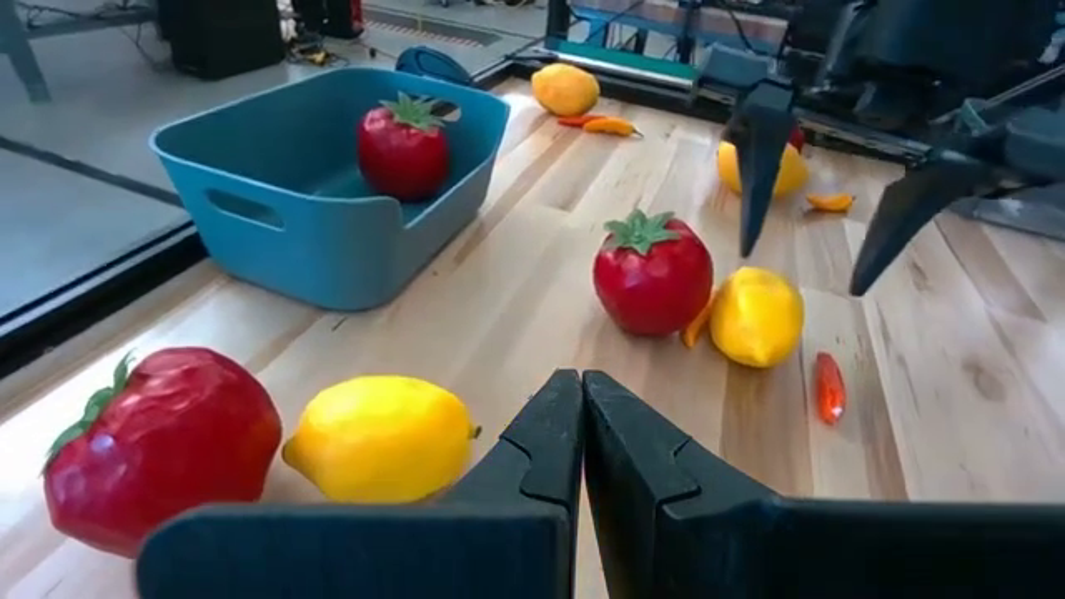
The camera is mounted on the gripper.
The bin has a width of 8.2 inches.
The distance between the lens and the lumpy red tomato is 6.4 inches.
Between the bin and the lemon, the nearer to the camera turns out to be the lemon.
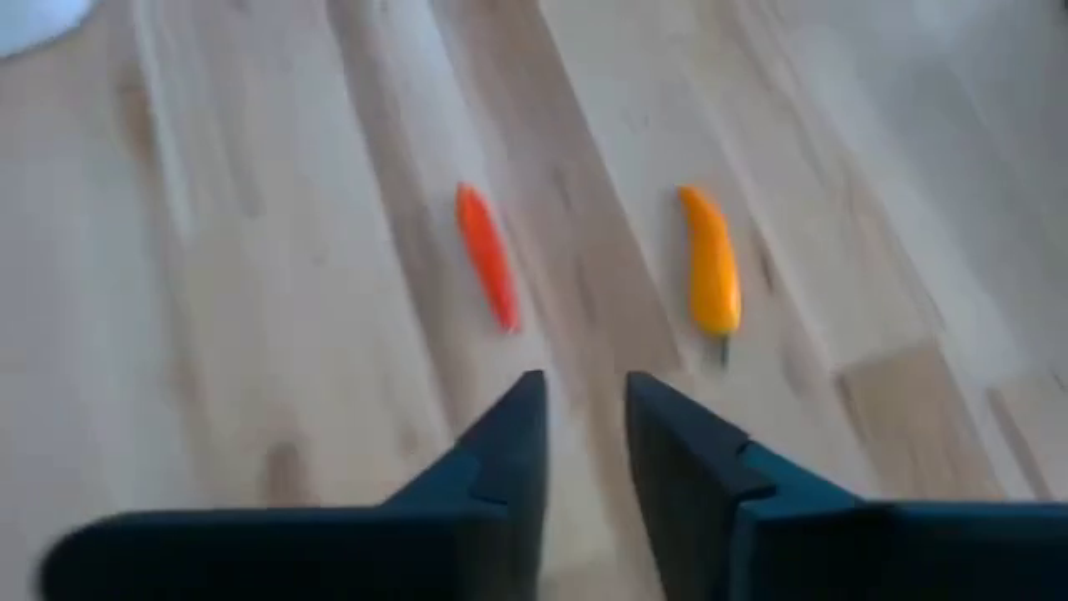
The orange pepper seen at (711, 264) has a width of 0.7 inches.
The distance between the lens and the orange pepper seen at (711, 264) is 7.4 inches.
